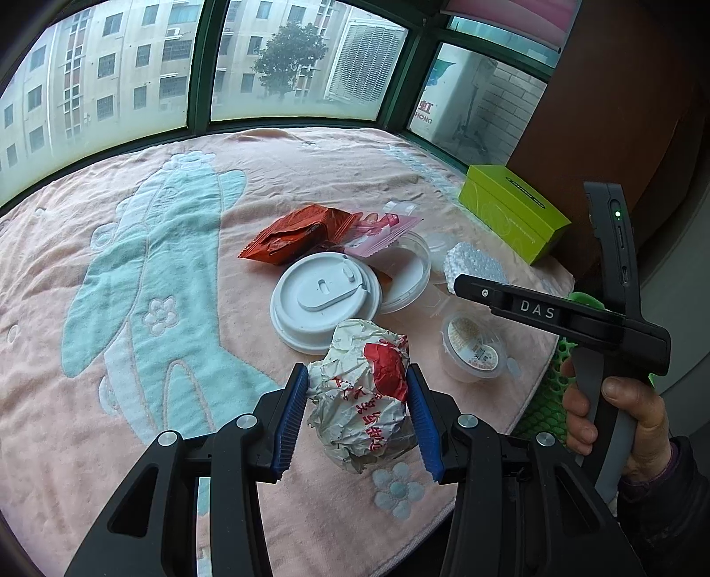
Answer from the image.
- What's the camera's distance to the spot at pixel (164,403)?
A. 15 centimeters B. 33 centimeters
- A
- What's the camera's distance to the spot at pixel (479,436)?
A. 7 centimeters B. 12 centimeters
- A
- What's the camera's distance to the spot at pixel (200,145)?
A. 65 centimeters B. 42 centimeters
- B
